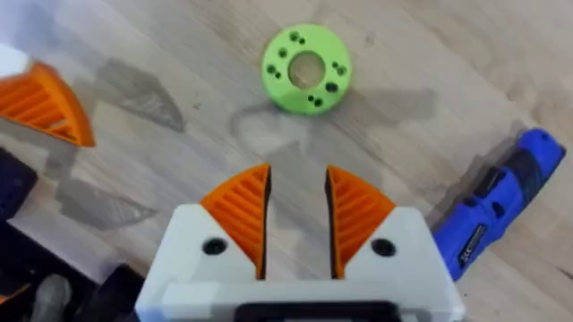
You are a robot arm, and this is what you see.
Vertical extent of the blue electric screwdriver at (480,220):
1.7 inches
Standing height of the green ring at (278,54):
0.8 inches
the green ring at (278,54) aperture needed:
3.5 inches
